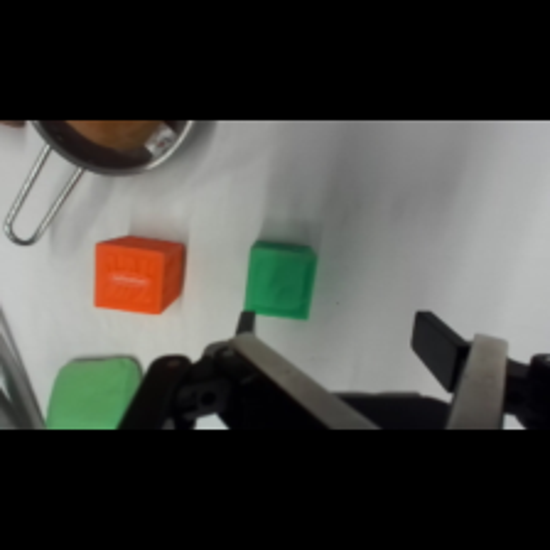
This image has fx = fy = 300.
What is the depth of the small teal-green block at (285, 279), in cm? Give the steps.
Actual size ≈ 5.0 cm
Edge pixels: (249, 275), (312, 283)
Apparent size = sqrt((312 - 249)^2 + (283 - 275)^2) = 64 px
Distance from the camera = focal length * actual size / apparent size = 300 * 5.0 / 64 = 23.4 cm
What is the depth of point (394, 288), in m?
0.288
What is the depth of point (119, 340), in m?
0.301
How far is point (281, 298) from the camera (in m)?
0.234
